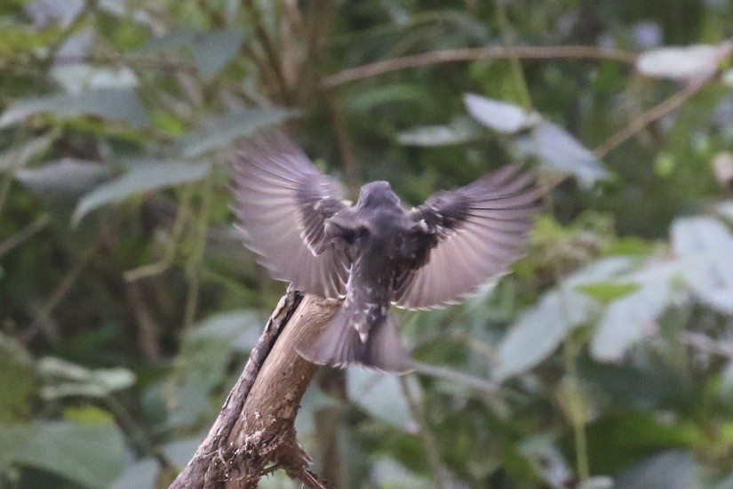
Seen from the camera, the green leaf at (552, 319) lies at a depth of 1.18 metres.
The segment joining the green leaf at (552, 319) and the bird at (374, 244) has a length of 0.33 metres.
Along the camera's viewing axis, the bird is 0.89 metres out.
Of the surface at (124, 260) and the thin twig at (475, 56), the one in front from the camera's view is the thin twig at (475, 56).
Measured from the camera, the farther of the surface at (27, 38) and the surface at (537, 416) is the surface at (537, 416).
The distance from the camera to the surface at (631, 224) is 1.48 metres.
